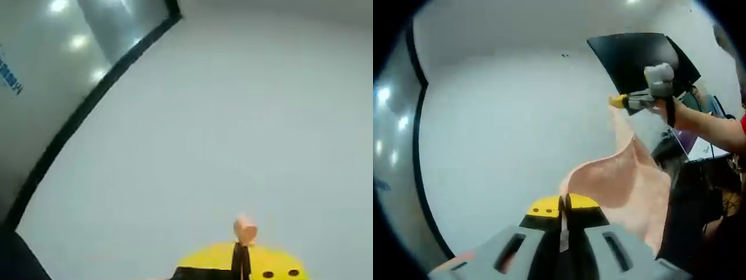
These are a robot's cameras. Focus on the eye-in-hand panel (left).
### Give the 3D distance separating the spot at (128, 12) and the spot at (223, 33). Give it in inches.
~21.1 inches

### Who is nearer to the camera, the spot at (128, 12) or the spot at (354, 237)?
The spot at (354, 237)

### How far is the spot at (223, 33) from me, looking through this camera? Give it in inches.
~45.5 inches

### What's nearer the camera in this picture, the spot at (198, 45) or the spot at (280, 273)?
The spot at (280, 273)

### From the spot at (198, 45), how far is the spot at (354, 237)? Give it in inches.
~42.6 inches

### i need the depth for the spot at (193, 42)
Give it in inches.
~46.8 inches

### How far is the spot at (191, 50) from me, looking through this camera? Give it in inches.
~45.3 inches

